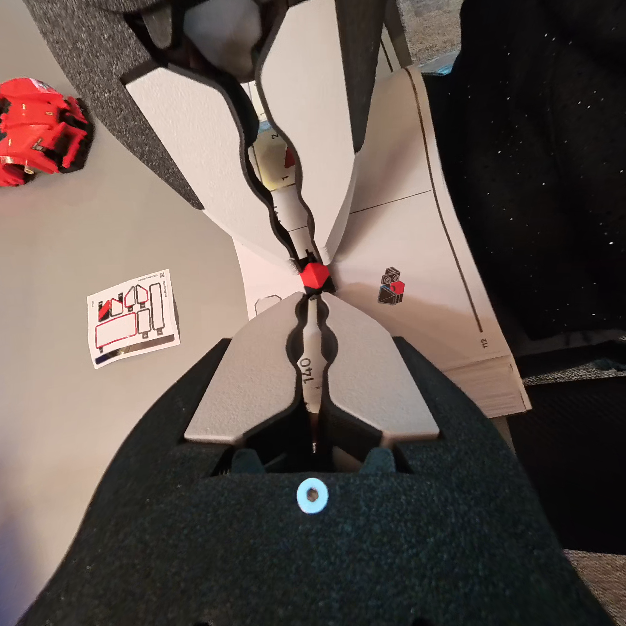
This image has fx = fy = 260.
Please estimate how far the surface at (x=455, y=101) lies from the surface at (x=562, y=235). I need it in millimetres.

132 millimetres

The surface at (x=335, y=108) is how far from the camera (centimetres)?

8.8 centimetres

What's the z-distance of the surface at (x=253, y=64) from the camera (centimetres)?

9.8 centimetres

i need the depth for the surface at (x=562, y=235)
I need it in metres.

0.174 metres

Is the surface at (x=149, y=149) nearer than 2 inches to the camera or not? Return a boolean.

false

